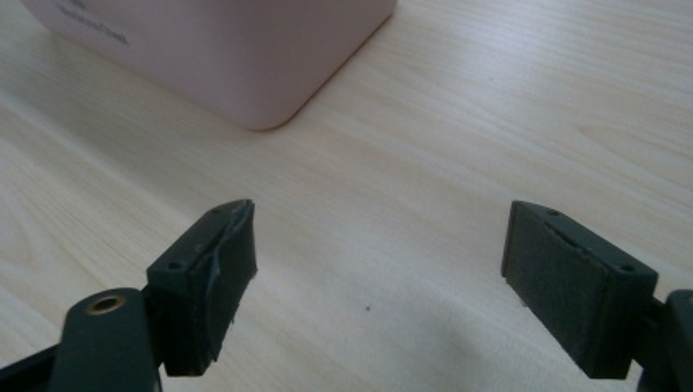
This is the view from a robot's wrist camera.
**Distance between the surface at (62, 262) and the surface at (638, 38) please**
32.8 cm.

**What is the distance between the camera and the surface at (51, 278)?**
15.1 cm.

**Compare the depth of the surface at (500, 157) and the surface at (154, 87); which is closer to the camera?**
The surface at (500, 157).

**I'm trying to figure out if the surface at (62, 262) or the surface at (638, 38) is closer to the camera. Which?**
The surface at (62, 262).

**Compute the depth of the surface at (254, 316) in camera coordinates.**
13.9 cm.

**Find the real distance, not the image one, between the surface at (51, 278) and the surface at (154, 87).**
11.6 cm.

